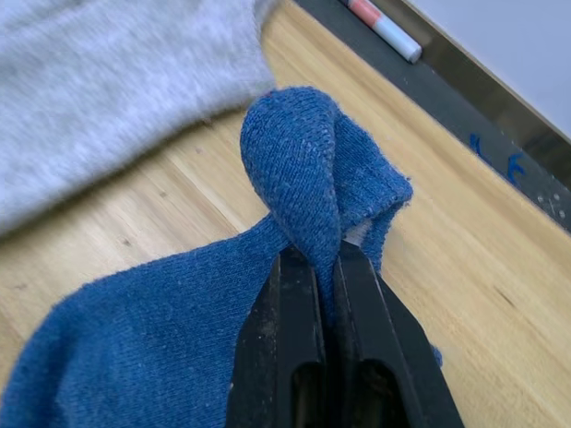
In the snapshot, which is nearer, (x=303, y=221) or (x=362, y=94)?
(x=303, y=221)

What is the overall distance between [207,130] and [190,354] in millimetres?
95

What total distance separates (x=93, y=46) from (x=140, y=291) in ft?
0.37

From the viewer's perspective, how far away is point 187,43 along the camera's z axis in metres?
0.16

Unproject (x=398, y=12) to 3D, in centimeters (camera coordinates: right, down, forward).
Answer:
(29.4, -52.7, 93.4)

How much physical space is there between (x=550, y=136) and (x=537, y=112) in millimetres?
65

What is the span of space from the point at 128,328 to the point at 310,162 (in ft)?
0.21

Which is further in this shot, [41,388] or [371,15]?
[371,15]

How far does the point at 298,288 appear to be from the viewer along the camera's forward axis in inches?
2.87

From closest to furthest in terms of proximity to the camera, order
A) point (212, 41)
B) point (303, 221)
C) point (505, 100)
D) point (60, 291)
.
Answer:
point (303, 221) < point (60, 291) < point (212, 41) < point (505, 100)

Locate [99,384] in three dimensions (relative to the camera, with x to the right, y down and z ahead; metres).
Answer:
(-0.045, 0.041, 0.087)

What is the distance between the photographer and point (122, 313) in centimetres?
9.7

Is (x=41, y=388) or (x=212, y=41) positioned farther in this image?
(x=212, y=41)

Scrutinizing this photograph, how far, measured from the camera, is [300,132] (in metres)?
0.09

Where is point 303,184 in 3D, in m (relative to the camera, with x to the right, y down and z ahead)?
(0.004, -0.007, 0.084)

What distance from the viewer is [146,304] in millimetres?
99

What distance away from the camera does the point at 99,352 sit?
91 millimetres

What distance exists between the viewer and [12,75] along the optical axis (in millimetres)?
143

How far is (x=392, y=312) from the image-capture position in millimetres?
69

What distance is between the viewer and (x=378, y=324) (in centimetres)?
6.5

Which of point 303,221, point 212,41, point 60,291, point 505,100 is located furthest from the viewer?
point 505,100

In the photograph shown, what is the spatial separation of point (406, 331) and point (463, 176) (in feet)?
0.40

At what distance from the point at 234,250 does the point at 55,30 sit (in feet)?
0.41
